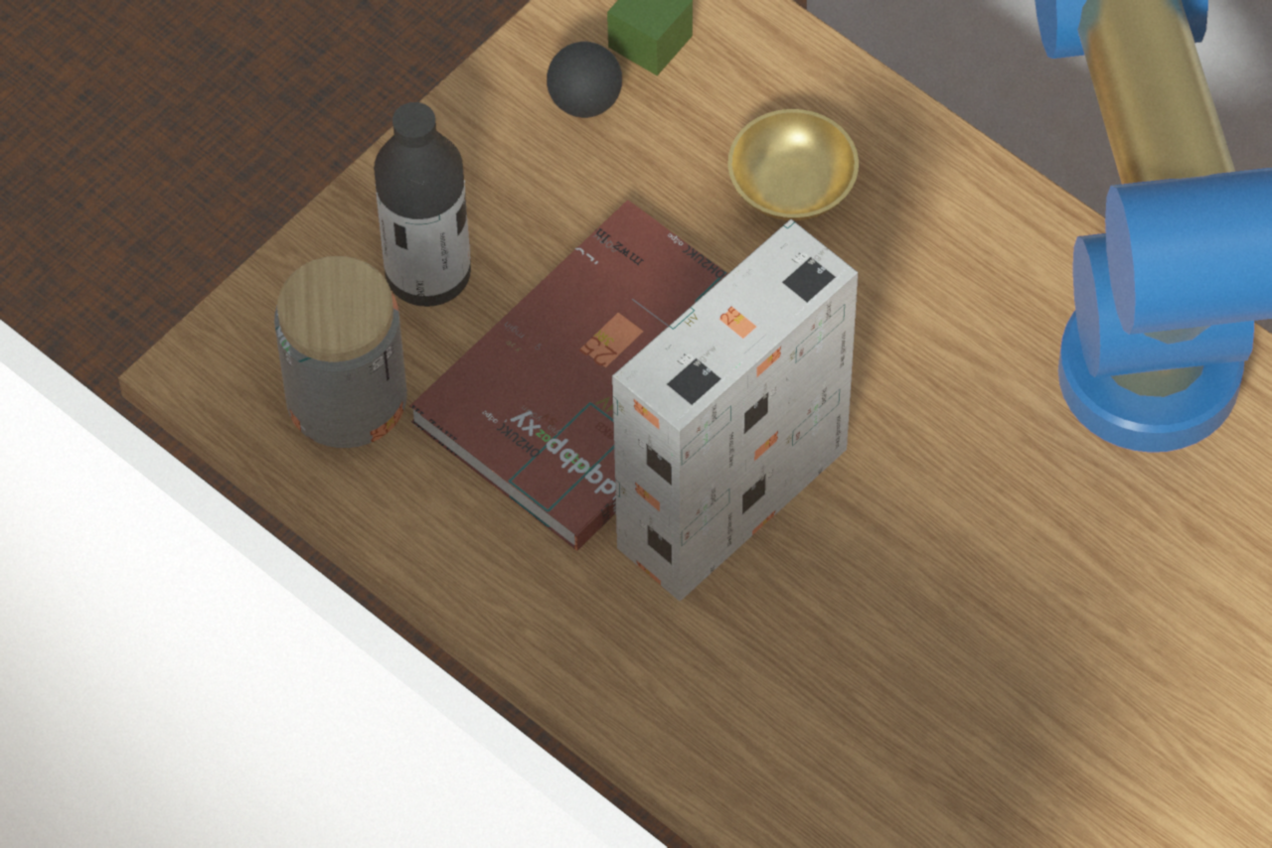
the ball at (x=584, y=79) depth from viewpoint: 3.26 m.
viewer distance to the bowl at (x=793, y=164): 3.28 m.
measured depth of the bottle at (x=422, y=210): 3.12 m.
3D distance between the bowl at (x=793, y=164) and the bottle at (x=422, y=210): 0.32 m.
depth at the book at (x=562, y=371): 3.17 m.
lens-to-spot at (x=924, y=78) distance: 3.78 m.
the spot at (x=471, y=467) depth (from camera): 3.15 m.
